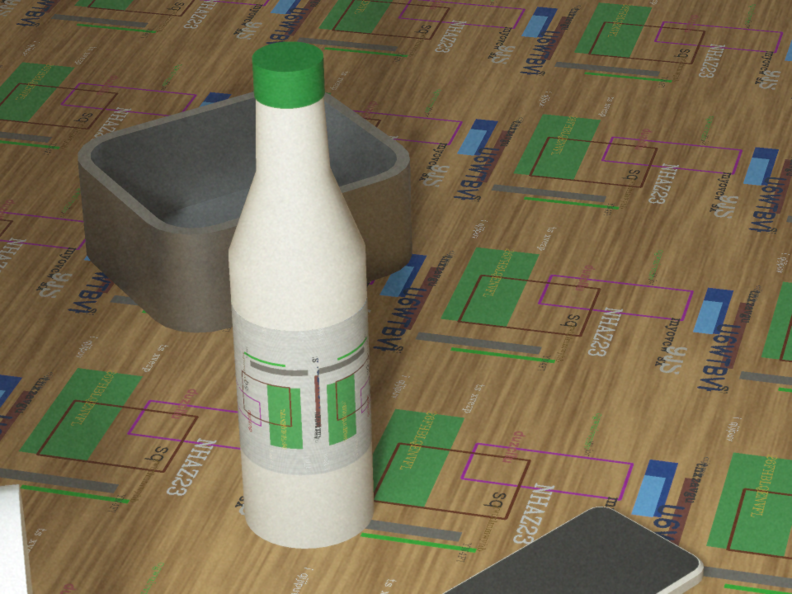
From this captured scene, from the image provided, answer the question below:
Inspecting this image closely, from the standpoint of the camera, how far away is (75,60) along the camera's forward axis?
1647mm

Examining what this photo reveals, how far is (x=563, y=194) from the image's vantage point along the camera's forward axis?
1479mm

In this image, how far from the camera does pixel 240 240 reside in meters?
1.13

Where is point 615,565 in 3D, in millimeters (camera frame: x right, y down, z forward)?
(97, 119, 1161)

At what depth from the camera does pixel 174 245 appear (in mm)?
1333

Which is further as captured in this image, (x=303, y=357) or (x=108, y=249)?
(x=108, y=249)

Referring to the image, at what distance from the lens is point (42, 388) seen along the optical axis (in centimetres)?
131.4

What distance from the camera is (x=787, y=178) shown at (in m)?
1.49

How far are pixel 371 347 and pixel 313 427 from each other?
186 millimetres

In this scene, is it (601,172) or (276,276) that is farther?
(601,172)

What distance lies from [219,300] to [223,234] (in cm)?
3.8

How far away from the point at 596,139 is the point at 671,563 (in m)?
0.43

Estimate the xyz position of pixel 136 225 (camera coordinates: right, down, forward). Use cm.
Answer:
(-13.4, -3.7, 135.3)

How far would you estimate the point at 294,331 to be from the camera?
113.3cm

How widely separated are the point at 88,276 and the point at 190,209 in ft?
0.28

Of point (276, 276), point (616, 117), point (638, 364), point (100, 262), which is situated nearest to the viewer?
point (276, 276)

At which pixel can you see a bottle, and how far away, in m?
(299, 320), 1.131 m

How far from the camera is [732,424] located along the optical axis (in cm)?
127.2
